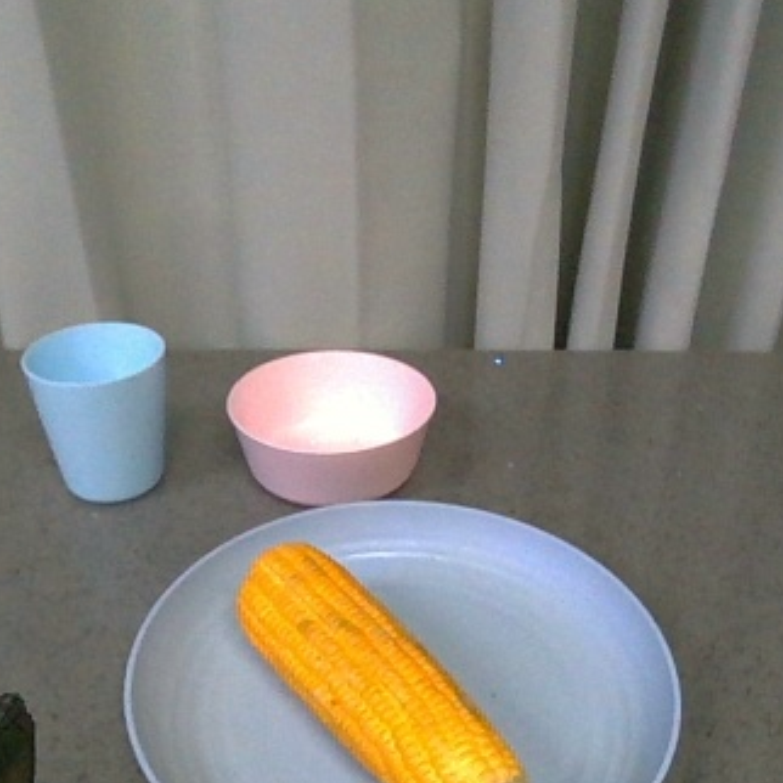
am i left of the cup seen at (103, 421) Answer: No
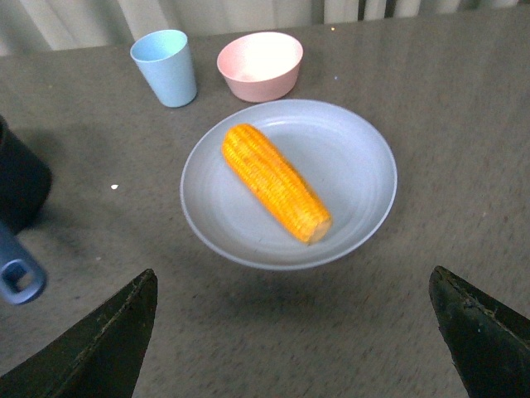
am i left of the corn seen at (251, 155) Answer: No
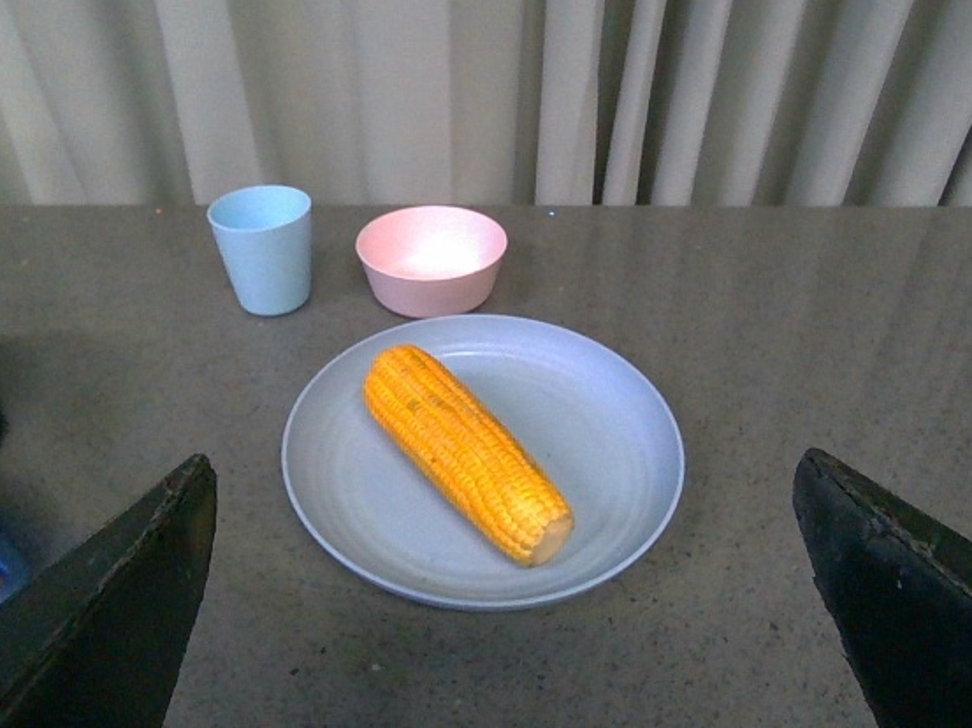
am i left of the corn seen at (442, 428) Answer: No
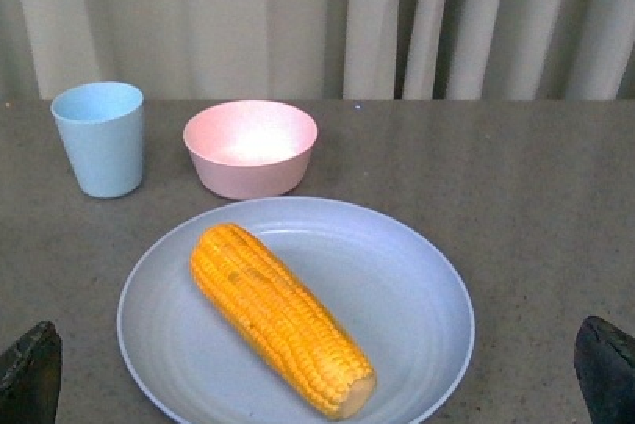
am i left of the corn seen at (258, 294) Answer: No
